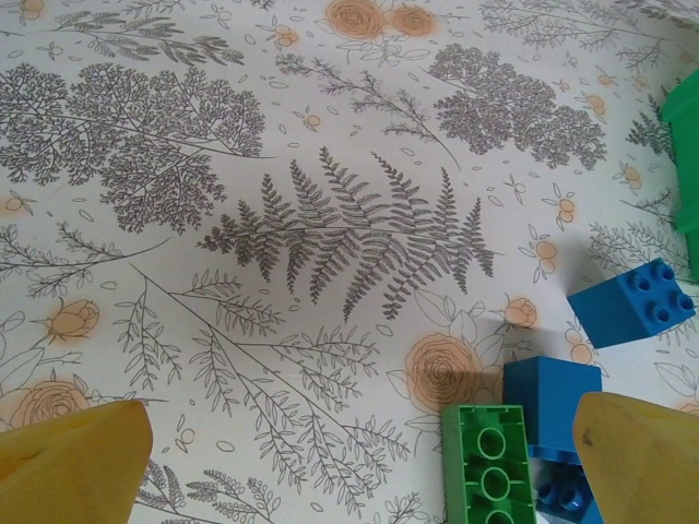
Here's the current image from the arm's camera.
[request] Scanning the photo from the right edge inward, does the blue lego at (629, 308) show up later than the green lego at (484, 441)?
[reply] no
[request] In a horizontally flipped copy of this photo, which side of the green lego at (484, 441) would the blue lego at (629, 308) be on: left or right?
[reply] left
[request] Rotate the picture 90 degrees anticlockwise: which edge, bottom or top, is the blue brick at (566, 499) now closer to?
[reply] top
